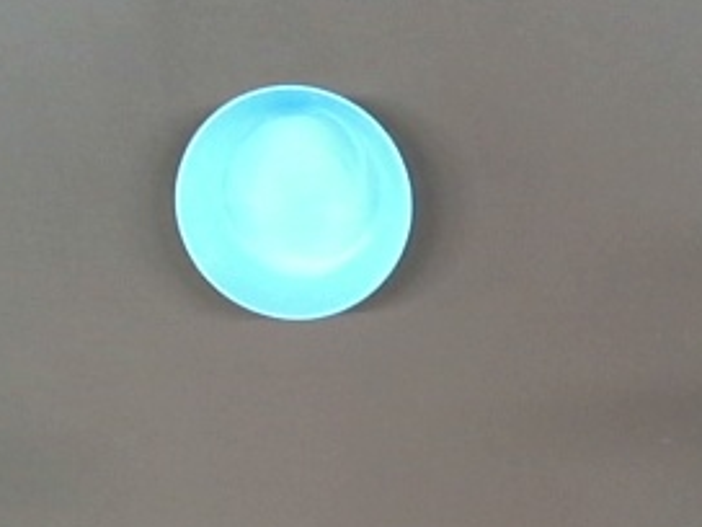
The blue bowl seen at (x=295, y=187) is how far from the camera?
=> Approx. 55 cm.
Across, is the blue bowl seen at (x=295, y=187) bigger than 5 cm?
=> Yes.
